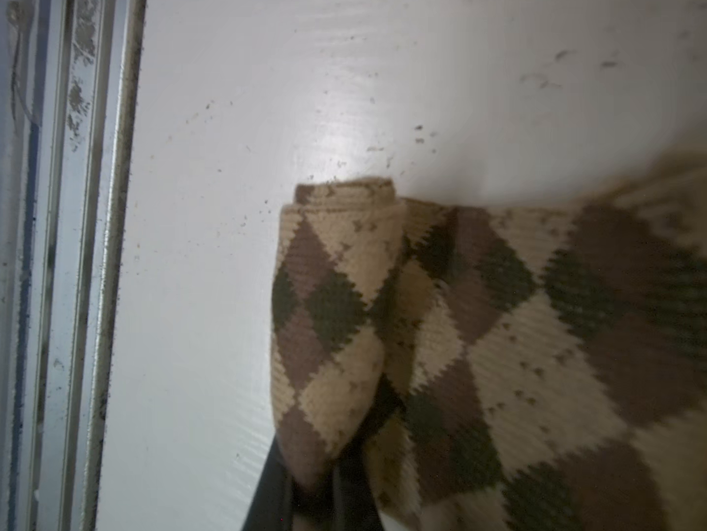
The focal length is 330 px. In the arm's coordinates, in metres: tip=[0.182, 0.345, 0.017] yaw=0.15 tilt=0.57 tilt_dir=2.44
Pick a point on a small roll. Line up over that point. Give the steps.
Small roll: pixel (330, 298)
Spot straight below the gripper: (326, 417)
Offset right in the picture ≈ 0.014 m
Offset up in the picture ≈ 0.043 m
Picture right, in the arm's axes = (cos(yaw), sin(yaw)) = (cos(0.15), sin(0.15)) = (0.989, 0.149)
Picture up, in the arm's axes = (-sin(yaw), cos(yaw)) = (-0.149, 0.989)
Move = offset right × picture right + offset up × picture up = 0.014 × (0.989, 0.149) + 0.043 × (-0.149, 0.989) = (0.007, 0.045) m
Target = tip + move = (0.182, 0.345) + (0.007, 0.045) = (0.189, 0.390) m
Distance to move = √(0.007² + 0.045²) = 0.046 m
Lined up to begin with (within 0.02 m)? 0.046 ≥ 0.02, so no
